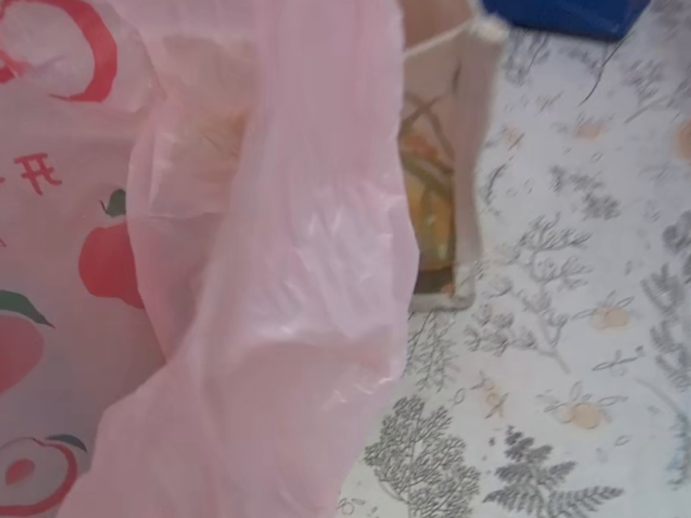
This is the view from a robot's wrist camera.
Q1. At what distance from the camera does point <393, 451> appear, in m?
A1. 0.306m from the camera.

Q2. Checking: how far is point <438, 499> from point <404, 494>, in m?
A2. Around 0.017m, point to point.

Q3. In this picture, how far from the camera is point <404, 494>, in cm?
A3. About 29.2cm.

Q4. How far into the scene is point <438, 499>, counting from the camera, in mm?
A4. About 288mm.

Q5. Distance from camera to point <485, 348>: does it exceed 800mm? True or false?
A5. False

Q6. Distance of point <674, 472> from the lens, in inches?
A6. About 11.1in from the camera.

